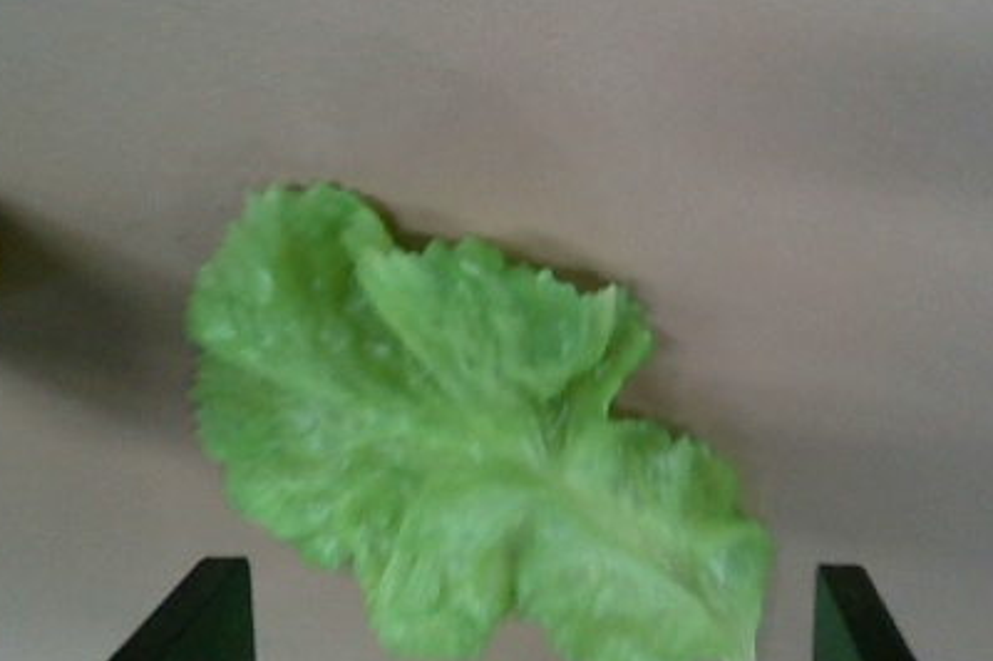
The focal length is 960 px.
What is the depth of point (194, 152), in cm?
23.1
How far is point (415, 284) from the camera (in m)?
0.205
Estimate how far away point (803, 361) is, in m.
0.232
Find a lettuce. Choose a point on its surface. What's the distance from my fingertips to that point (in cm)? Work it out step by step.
Where the fingertips would meet: at (541, 585), depth ≈ 16.4 cm
Lettuce: at (403, 406), depth ≈ 23.4 cm
Ahead = object depth - fingertip depth = 23.4 - 16.4 = 7.0 cm
Right of the fingertips ≈ -3.8 cm
Down from the fingertips ≈ -1.8 cm
Straight-line distance = sqrt(ahead^2 + right^2 + down^2) = sqrt(7.0^2 + (-3.8)^2 + (-1.8)^2) = 8.2 cm
